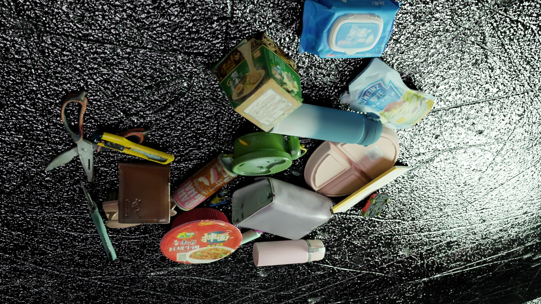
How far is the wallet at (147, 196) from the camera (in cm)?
77.0
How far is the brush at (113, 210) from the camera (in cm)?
81.7
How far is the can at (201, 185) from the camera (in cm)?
80.8
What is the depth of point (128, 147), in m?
0.700
